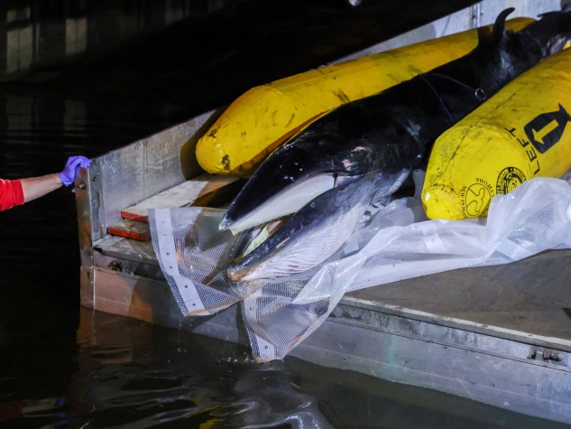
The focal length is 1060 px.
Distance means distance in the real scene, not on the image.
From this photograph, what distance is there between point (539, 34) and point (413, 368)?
10.9 ft

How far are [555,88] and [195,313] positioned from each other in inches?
93.4

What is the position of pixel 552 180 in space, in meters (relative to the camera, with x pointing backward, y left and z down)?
(-4.80, -1.20, -0.15)

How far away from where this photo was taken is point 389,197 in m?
5.24

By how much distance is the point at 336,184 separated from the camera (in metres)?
4.85

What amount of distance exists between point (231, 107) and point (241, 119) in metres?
0.14

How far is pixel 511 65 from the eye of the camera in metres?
6.41

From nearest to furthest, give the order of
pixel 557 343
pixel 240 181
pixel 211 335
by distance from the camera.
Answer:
1. pixel 557 343
2. pixel 211 335
3. pixel 240 181

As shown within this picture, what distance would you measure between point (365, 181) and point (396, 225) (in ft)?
0.85

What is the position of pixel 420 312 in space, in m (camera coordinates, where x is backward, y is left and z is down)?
(-4.25, -0.54, 0.39)

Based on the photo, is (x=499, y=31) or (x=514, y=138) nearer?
(x=514, y=138)

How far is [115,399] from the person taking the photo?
4.24m

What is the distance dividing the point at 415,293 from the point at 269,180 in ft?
2.78

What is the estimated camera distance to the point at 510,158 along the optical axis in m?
5.01

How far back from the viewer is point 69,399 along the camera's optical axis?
424cm

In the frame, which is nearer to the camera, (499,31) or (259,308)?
(259,308)

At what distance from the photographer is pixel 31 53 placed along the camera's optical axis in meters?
11.2

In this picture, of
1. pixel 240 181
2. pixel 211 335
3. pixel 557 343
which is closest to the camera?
pixel 557 343

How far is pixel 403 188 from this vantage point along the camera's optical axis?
553cm

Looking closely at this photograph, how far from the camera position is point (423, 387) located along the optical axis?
4354 millimetres

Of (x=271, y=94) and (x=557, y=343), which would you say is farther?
(x=271, y=94)

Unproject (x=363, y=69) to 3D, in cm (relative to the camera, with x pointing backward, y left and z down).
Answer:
(-617, -46, -85)

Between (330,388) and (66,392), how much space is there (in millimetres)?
1081
